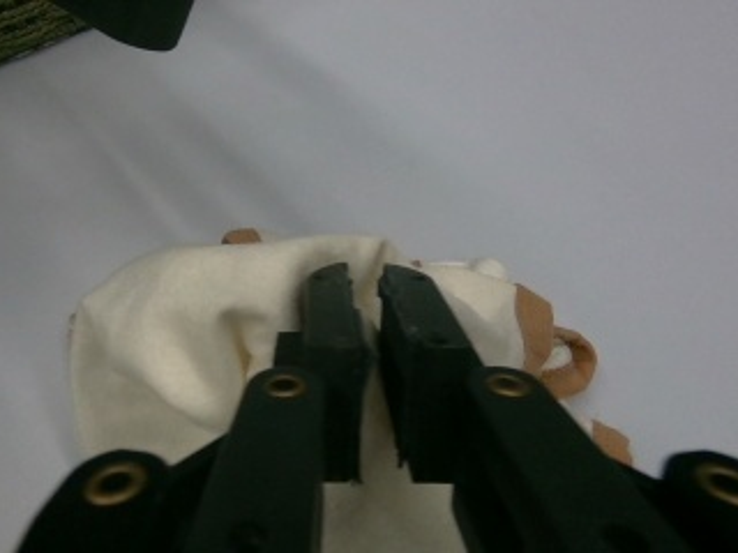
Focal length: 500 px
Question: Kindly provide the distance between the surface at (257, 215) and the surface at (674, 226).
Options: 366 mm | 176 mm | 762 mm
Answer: 176 mm

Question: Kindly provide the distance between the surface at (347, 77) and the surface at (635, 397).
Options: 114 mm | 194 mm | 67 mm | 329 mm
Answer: 194 mm

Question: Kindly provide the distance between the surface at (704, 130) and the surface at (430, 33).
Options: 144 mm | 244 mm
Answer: 144 mm

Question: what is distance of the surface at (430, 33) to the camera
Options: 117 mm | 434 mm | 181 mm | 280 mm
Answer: 280 mm

